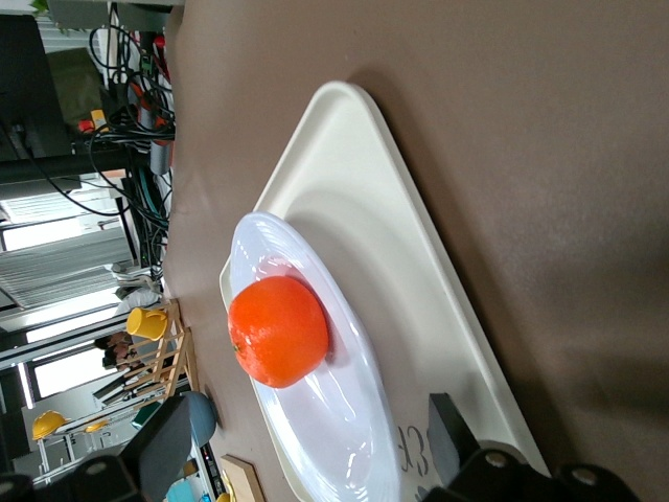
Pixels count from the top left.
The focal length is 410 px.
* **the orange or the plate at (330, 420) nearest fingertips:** the orange
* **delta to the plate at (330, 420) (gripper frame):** 0.7 cm right / 8.6 cm down / 13.7 cm forward
